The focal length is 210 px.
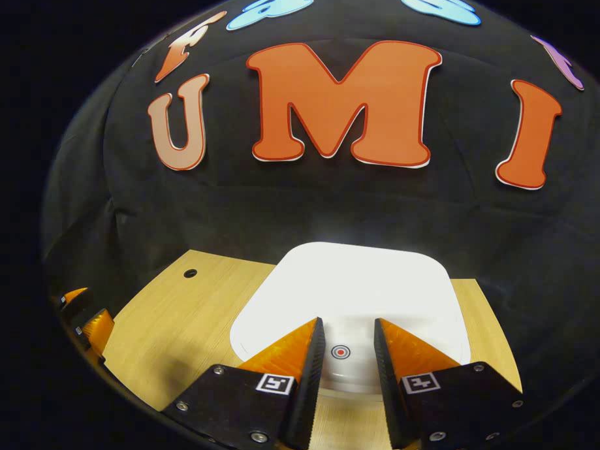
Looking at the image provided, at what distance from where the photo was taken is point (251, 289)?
0.546 metres

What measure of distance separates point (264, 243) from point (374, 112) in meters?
0.455

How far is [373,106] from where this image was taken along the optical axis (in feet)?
0.894

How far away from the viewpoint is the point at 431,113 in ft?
0.826

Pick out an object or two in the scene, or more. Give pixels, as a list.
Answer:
- flat white lid (350, 287)

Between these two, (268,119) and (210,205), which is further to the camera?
(210,205)

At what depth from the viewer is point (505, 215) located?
0.295m

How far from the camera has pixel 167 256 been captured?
0.806 metres

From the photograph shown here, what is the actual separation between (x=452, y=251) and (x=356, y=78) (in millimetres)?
474

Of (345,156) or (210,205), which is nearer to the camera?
(345,156)

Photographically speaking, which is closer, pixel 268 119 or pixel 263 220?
pixel 268 119

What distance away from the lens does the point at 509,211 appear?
11.18 inches

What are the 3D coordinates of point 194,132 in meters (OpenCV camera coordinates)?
(-0.266, -0.248, 0.413)

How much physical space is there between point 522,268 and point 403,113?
58.0 cm

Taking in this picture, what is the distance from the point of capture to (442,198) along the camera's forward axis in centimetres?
33.8

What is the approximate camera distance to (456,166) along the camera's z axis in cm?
29.1

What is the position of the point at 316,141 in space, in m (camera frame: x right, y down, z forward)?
(0.024, -0.169, 0.348)

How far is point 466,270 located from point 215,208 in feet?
2.364
